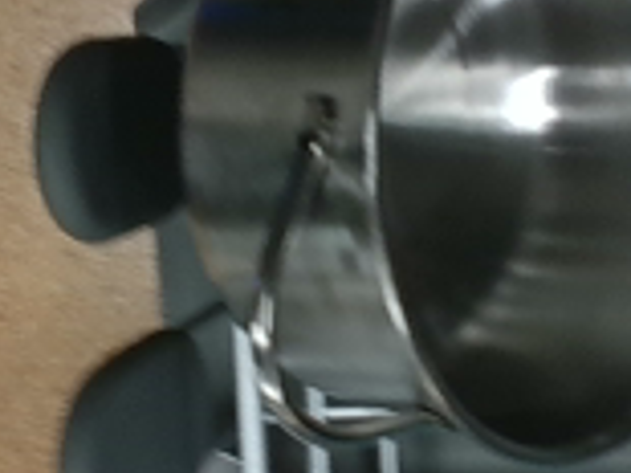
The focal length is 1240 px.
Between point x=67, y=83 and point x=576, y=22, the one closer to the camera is point x=67, y=83.
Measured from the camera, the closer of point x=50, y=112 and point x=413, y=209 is point x=50, y=112.
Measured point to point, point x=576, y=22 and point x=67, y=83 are 11.2 cm apart.
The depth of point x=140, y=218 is 24.0 cm.
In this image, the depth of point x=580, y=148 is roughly 27.1 cm.
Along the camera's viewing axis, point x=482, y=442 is 19.7 cm out.
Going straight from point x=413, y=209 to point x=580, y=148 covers 3.9 cm.
